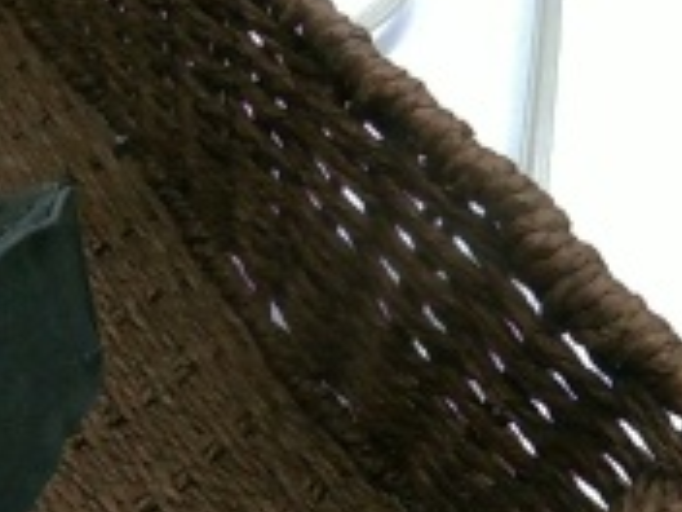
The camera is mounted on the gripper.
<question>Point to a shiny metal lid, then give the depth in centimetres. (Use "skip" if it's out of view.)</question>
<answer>skip</answer>
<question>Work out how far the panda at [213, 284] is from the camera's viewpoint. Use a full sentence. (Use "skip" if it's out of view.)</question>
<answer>skip</answer>
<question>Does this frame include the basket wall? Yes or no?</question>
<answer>yes</answer>
